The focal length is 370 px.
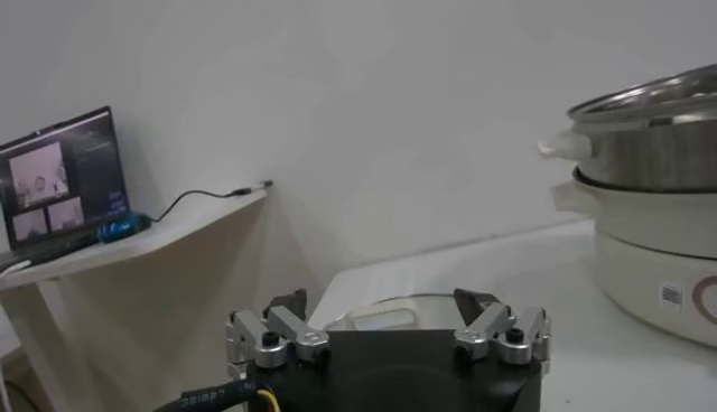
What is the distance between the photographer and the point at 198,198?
0.77 meters

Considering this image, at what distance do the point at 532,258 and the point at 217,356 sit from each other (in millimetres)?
751

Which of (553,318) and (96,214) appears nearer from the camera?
(553,318)

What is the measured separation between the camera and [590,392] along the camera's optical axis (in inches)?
12.33

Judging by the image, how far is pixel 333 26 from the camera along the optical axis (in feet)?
2.18

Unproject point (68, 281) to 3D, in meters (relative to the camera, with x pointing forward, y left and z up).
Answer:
(0.927, 0.746, -0.183)

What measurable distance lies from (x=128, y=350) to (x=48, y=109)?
61.4cm

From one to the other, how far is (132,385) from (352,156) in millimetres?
861

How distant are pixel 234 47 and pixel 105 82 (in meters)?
0.31

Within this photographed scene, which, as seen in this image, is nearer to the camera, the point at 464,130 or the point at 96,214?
the point at 464,130

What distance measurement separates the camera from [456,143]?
2.203ft

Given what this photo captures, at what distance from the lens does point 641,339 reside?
1.154 ft

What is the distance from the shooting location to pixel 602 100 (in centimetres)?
45.2

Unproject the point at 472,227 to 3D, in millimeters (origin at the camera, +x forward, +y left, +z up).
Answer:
(707, -212, -35)

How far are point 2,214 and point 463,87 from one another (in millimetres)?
1078

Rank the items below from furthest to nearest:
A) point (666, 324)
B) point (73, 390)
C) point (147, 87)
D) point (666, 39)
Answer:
point (73, 390) → point (147, 87) → point (666, 39) → point (666, 324)

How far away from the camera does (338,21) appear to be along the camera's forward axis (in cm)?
66.1

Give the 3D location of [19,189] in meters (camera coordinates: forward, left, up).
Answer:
(0.847, 0.796, 0.046)

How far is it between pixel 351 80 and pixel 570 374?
0.56 meters

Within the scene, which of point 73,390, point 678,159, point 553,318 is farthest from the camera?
point 73,390

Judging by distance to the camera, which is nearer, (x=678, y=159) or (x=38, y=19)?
(x=678, y=159)

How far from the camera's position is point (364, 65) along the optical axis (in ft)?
2.19

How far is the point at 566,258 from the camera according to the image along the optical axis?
548 mm
